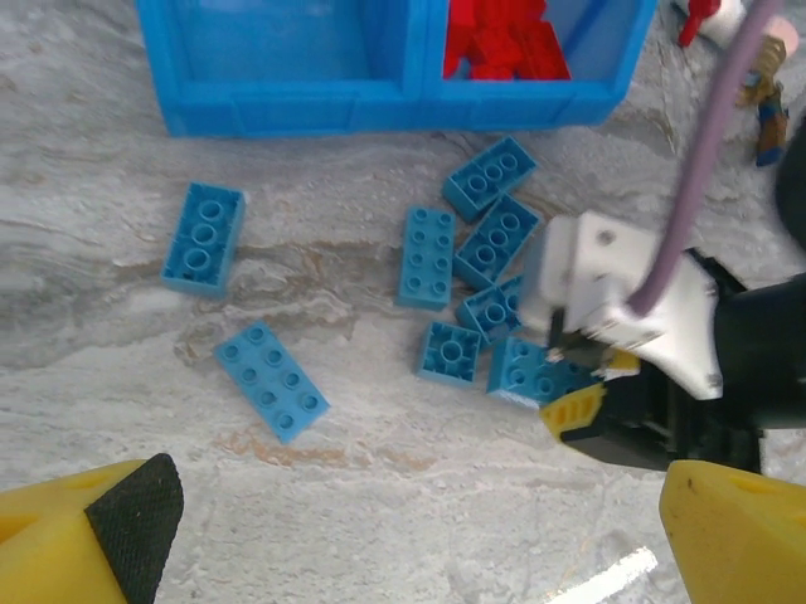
The object referred to as the blue brick at (258, 364) is roughly 0.064 m long.
Measured from the camera, the blue brick at (258, 364) is 0.270 m away.
The studs-up brick at (423, 286) is approximately 0.030 m in width.
The estimated depth of the bright blue bin from the camera is 0.350 m.
A gripper closing on the blue brick at (258, 364) needs an opening of about 0.031 m.
